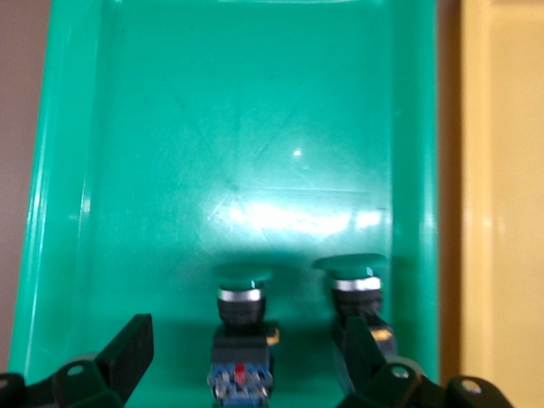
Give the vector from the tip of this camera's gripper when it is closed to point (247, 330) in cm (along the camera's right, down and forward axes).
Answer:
(-0.5, 1.3, 2.7)

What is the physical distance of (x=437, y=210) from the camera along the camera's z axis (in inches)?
7.86

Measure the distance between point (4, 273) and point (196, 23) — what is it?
0.223 m

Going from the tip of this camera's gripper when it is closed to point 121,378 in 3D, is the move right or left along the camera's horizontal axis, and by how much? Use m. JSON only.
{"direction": "left", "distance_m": 0.045}

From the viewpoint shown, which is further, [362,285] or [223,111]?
[223,111]

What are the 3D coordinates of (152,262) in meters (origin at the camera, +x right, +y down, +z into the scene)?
(-0.082, 0.038, 0.222)

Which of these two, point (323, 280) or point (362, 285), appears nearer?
point (362, 285)

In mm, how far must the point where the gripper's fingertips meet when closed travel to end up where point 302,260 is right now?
67

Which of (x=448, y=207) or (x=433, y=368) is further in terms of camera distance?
(x=448, y=207)

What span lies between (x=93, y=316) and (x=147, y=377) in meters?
0.055

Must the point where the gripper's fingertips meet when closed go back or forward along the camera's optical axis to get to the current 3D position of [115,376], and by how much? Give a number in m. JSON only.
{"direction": "back", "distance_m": 0.049}

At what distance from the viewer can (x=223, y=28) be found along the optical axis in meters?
0.238

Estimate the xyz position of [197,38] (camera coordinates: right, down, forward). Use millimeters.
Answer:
(-56, -121, 237)

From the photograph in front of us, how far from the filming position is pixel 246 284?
193 mm

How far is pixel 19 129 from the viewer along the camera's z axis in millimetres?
236

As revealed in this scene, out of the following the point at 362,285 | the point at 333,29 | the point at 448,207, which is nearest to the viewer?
the point at 362,285

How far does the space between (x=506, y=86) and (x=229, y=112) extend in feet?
0.636

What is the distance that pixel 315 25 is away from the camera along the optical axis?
0.236m

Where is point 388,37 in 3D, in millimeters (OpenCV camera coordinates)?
(82, -120, 234)

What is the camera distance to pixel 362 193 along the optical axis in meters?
0.223

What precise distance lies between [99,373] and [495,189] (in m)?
0.244

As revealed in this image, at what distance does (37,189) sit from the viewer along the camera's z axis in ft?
0.663

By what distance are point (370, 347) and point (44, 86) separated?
239 millimetres

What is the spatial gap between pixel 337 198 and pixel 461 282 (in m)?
0.090

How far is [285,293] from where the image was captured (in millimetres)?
218

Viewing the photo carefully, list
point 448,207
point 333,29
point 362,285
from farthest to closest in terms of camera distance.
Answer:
point 333,29 → point 448,207 → point 362,285

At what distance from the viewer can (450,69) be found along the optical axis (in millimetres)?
224
